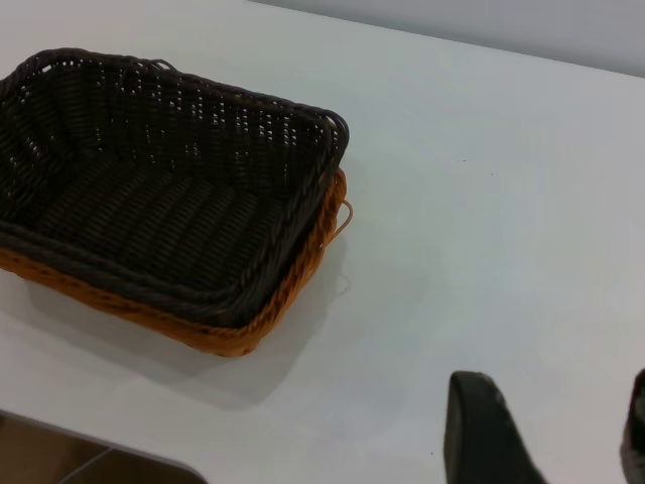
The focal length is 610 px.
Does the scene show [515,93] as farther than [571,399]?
Yes

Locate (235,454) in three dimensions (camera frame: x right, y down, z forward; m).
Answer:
(-0.061, 0.155, 0.461)

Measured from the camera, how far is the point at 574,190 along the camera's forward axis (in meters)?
0.605

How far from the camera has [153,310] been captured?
0.418 m

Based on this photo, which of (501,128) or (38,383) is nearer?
(38,383)

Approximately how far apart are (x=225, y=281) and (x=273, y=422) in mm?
131

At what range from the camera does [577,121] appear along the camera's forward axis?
65.9 cm

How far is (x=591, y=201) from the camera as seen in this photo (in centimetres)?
59.8

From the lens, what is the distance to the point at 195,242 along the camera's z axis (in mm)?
558

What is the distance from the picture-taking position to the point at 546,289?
54.1 centimetres

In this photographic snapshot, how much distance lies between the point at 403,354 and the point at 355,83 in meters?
0.333

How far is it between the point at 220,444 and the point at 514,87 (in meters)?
0.494

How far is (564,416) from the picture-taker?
0.477 meters

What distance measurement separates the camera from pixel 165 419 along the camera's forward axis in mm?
476

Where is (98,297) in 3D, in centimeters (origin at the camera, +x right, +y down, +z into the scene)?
(-15.7, 3.7, 44.3)

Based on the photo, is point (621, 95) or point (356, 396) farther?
point (621, 95)

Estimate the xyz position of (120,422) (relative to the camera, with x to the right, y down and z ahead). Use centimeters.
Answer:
(-15.1, 13.5, 47.5)

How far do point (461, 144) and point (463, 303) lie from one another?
190 millimetres

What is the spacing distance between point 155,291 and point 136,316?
0.049 meters

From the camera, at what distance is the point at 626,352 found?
1.668ft
